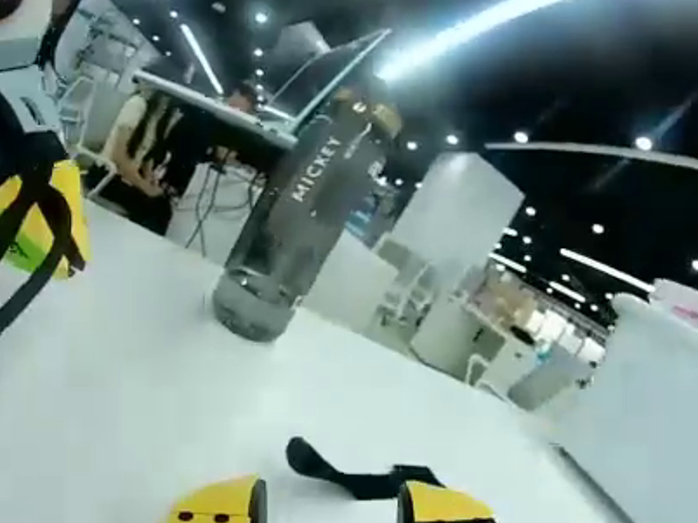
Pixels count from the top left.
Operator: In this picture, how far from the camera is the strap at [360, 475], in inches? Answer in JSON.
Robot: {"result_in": 7.5}
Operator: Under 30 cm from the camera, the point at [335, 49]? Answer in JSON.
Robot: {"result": false}
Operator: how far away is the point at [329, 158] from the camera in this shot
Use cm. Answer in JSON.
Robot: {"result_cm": 24.5}
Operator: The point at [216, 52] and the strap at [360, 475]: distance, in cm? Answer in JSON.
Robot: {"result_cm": 653.3}
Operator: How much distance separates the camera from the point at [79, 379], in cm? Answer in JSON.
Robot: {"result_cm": 13.4}
